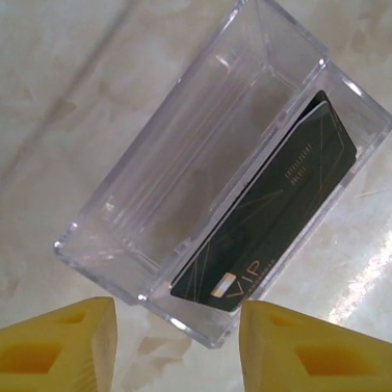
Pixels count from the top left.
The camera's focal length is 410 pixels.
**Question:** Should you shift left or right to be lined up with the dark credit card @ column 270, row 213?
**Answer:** I'd say right.

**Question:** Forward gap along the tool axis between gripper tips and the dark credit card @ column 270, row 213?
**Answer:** Roughly 61 millimeters.

